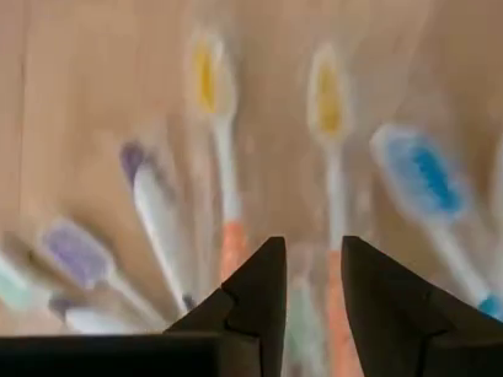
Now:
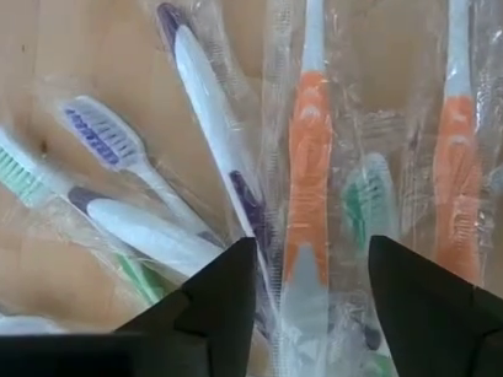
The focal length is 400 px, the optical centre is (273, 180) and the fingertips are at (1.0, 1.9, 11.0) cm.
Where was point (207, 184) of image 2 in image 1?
[162, 301]
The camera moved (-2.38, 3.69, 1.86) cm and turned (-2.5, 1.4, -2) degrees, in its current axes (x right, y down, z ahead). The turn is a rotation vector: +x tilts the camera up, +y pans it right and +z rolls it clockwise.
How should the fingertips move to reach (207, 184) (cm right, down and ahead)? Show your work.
In image 1: (162, 301)
Lens distortion: small
Corrected for the turn = (162, 301) rotated by (2.5, -1.4, 2) degrees = (149, 279)
Disparity in y = 279 - 184 = 95 px
Pixels from centre = 279 - 180 = 99 px
Depth = (focal length × move down - pixels from centre × move ahead) / disparity = (400 × 3.69 - 99 × 1.86) / 95 = (1476 - 184.14) / 95 = 1291.86 / 95 = 13.6 cm
Right of the camera = (x - centre x) × depth / focal length = (207 - 273) × 13.6 / 400 = -2.2 cm
Down from the camera = (y - centre y) × depth / focal length = (184 - 180) × 13.6 / 400 = 0.1 cm
From the fingertips = (right, down, depth) - fingertips = (-2.2, 0.1, 13.6) - (1.0, 1.9, 11.0) = (-3.2, -1.8, 2.6) cm
Would closing now pinch that exact spot? no
